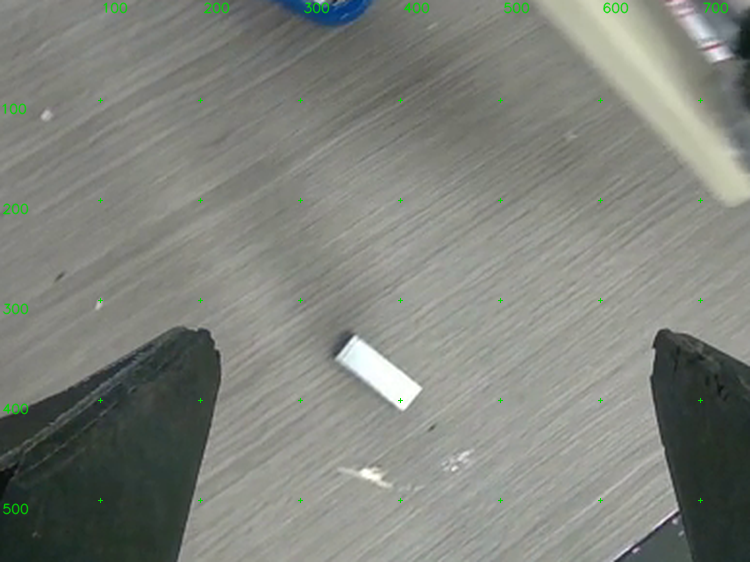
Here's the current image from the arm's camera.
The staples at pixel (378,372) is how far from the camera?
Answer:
around 30.8 cm
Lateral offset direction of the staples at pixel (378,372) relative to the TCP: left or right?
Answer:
left
